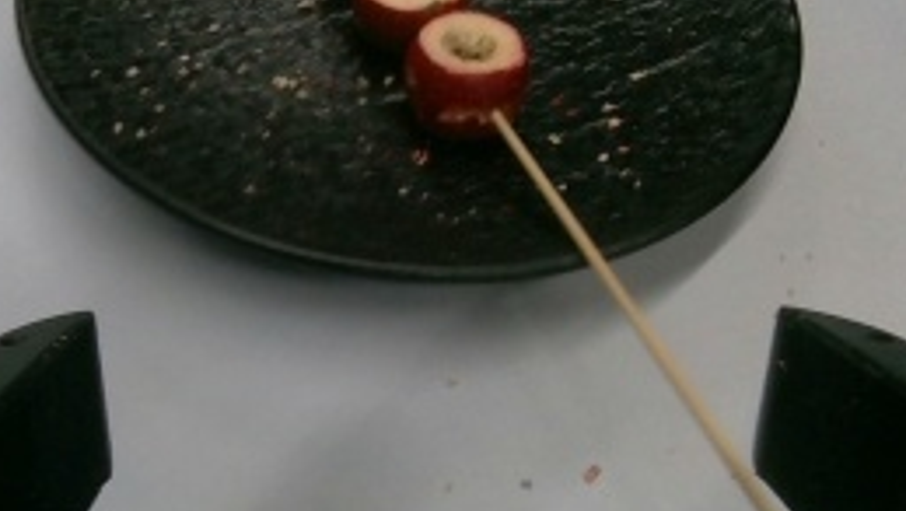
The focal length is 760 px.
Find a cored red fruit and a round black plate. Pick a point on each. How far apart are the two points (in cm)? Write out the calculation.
Cored red fruit: pixel (470, 50), depth ≈ 18.3 cm
Round black plate: pixel (215, 82), depth ≈ 19.2 cm
Gap in the image plane ≈ 6.3 cm
Depth gap = 19.2 − 18.3 = 0.9 cm
Distance = √(gap in the image plane² + depth gap²) = √(6.3² + 0.9²) = 6.4 cm
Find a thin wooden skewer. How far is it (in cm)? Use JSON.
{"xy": [603, 271], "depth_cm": 15.8}
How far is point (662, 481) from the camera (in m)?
0.158
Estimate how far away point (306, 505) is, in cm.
15.2
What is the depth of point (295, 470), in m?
0.155
